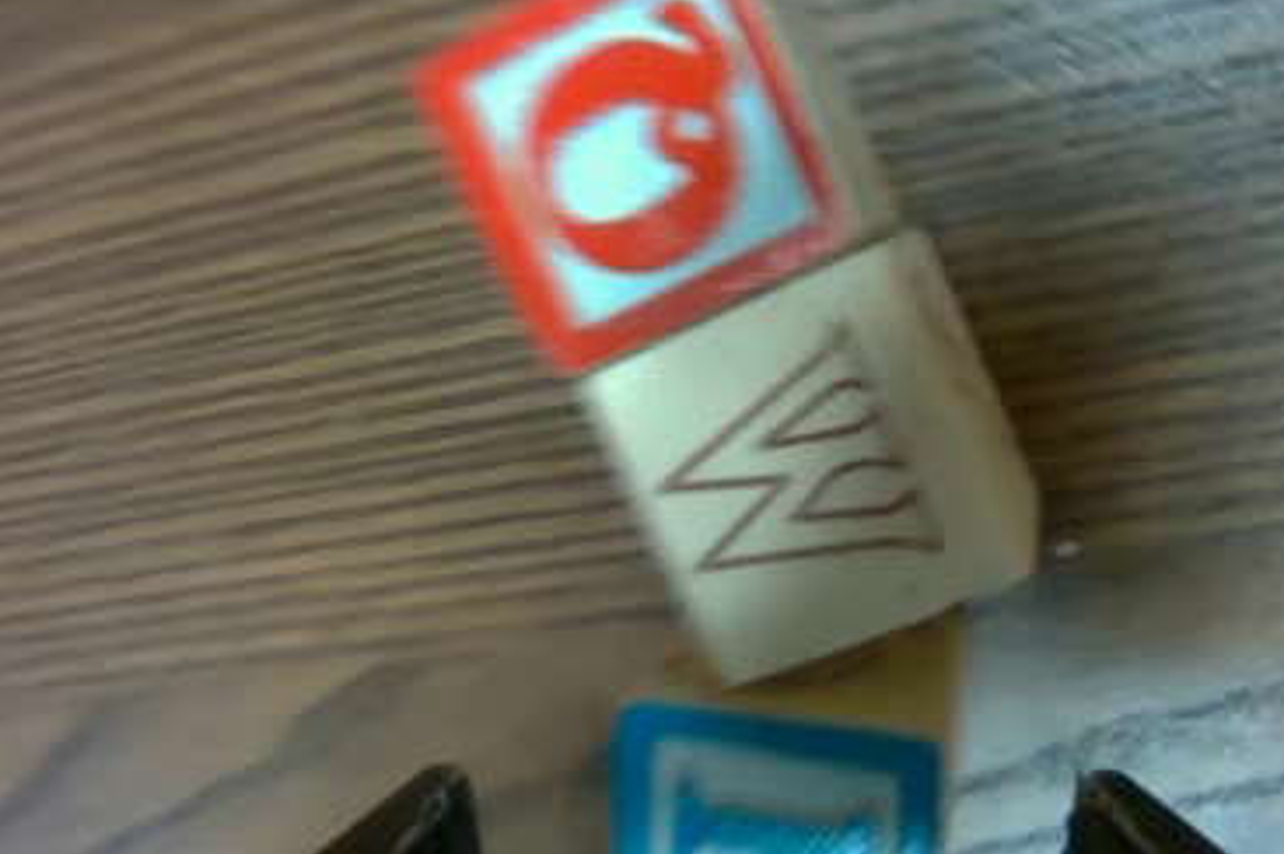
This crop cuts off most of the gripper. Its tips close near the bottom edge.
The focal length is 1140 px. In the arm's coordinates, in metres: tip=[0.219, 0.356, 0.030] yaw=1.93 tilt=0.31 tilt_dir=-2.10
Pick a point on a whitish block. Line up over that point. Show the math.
Whitish block: pixel (802, 425)
Spot straight below the gripper: (779, 790)
Offset right in the image ≈ 0.002 m
Offset up in the image ≈ 0.033 m
Image right, in the arm's axes = (cos(yaw), sin(yaw)) = (cos(1.93), sin(1.93)) = (-0.352, 0.936)
Image up, in the arm's axes = (-sin(yaw), cos(yaw)) = (-0.936, -0.352)
Move = offset right × image right + offset up × image up = 0.002 × (-0.352, 0.936) + 0.033 × (-0.936, -0.352) = (-0.032, -0.010) m
Goal = tip + move = (0.219, 0.356) + (-0.032, -0.010) = (0.187, 0.346) m
Distance to move = √((-0.032)² + (-0.010)²) = 0.034 m
Lined up already (within 0.02 m)? 0.034 ≥ 0.02, so no
